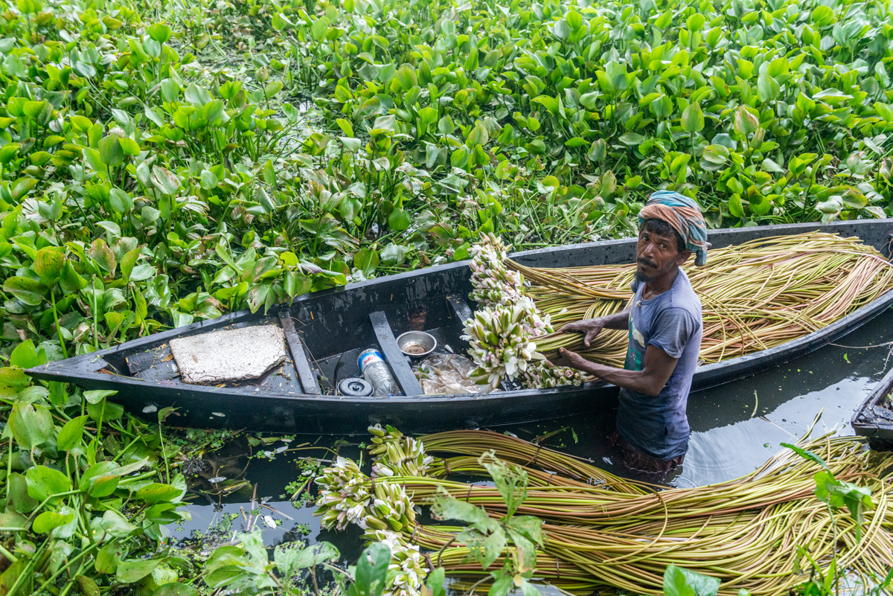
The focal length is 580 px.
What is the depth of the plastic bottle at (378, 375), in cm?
283.8
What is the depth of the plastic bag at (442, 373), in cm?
304.1
